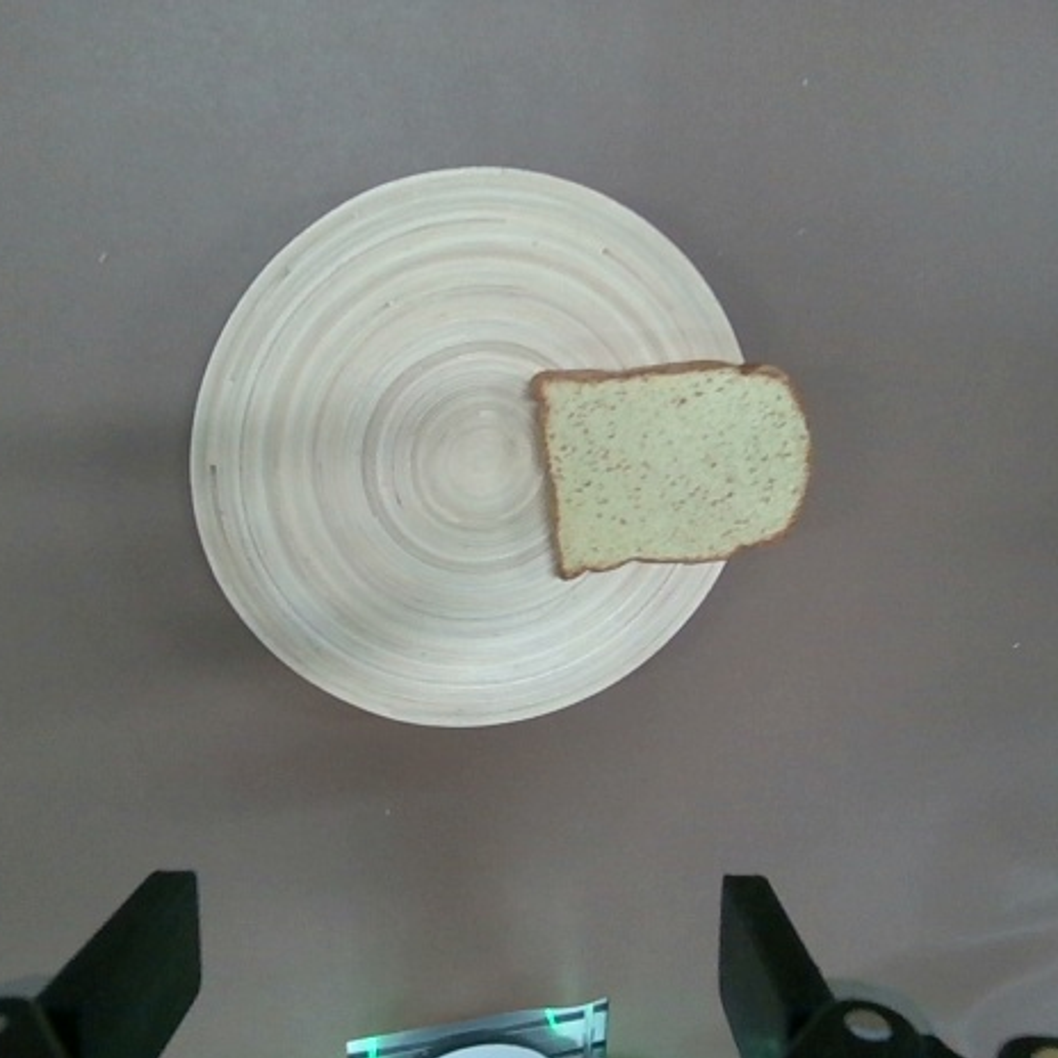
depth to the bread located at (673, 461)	47.6 cm.
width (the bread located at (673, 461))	13.8 cm.
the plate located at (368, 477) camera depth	47.9 cm.
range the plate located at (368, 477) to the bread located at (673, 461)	16.5 cm.
